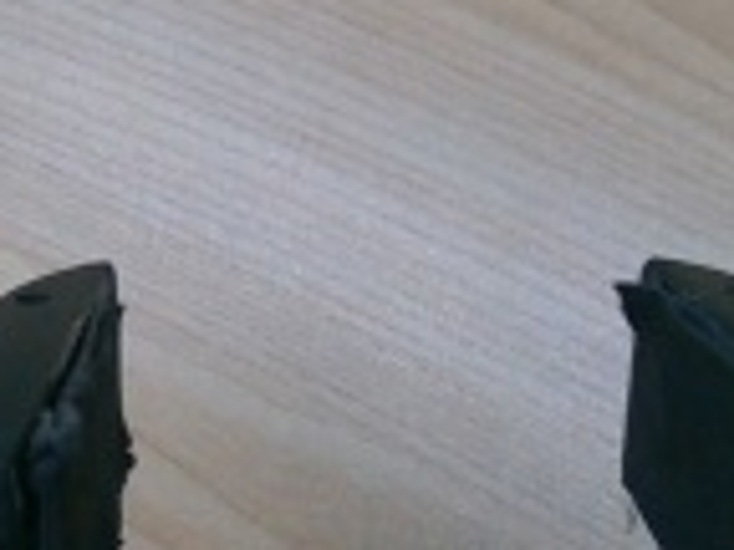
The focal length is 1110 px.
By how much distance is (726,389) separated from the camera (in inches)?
3.38

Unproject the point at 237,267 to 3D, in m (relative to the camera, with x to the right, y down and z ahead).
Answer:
(-0.020, -0.001, 0.170)

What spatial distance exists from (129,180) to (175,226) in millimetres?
12

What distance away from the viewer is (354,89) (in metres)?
0.18

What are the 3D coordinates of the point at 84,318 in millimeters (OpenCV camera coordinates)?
(-24, 4, 90)

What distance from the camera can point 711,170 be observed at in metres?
0.17

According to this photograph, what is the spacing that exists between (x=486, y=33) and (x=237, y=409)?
0.08 metres

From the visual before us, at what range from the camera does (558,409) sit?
0.16 meters

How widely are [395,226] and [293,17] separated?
0.04 metres

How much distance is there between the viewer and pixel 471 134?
178mm

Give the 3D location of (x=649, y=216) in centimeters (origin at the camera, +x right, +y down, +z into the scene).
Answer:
(4.2, -0.9, 17.1)

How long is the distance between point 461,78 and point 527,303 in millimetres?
41

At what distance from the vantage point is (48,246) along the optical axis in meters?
0.17

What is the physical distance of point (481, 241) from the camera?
6.70 inches

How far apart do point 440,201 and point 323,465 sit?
45 mm

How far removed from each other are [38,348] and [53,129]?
10.6 centimetres

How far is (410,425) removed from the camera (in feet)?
0.52

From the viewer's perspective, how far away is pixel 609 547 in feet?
0.49
